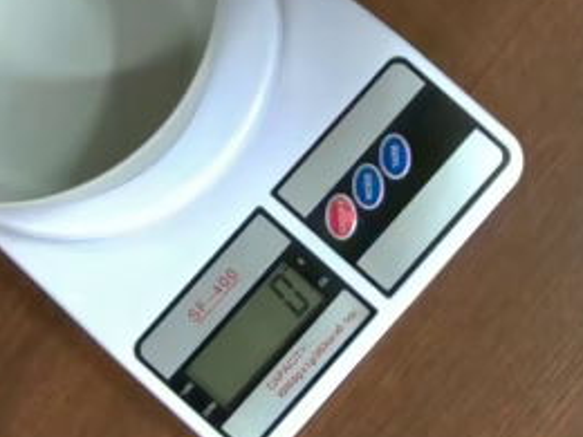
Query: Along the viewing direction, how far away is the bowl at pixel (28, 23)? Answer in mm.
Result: ~256 mm
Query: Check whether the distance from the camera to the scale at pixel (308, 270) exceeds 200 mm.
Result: Yes
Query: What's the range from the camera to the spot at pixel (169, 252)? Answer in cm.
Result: ~25.5 cm
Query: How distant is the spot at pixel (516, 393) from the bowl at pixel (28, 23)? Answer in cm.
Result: ~21.7 cm
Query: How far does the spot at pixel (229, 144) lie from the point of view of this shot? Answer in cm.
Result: ~24.9 cm
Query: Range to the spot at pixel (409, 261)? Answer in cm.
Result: ~25.6 cm
